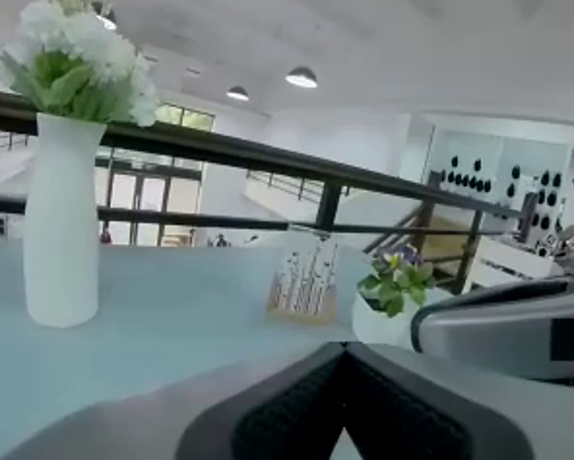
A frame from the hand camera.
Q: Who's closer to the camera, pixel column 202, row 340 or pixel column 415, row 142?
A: Pixel column 202, row 340 is nearer the lens.
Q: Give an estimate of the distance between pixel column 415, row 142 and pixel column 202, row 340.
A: 5.46 meters
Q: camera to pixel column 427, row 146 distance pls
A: 5.00 meters.
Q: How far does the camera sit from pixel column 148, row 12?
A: That's 4.18 meters.
